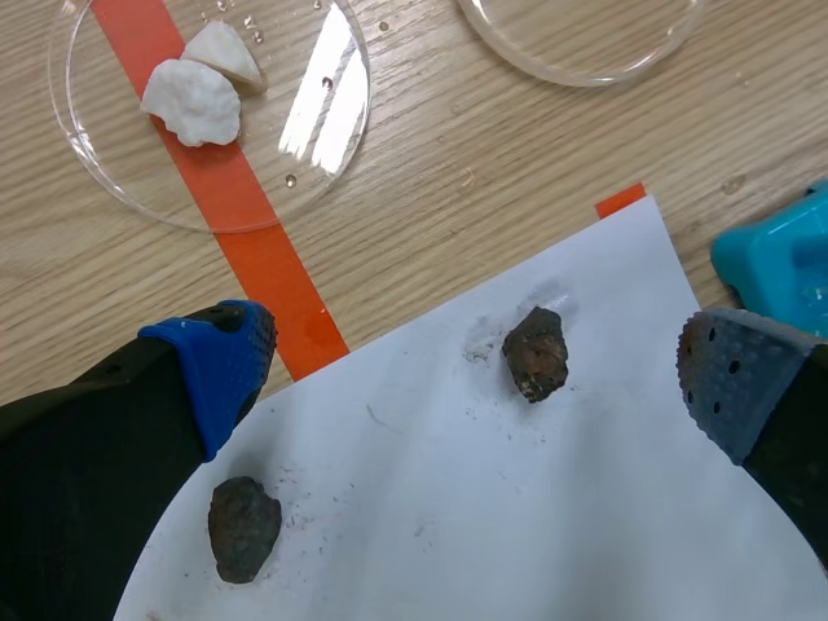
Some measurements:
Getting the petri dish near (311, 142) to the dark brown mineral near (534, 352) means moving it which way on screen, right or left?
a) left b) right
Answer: b
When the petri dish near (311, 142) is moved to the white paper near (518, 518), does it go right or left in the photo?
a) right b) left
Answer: a
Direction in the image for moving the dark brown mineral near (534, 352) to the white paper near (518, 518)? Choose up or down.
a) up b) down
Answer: b
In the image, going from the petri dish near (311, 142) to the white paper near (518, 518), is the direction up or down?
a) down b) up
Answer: a
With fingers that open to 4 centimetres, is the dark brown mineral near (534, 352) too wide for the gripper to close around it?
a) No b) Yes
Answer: a
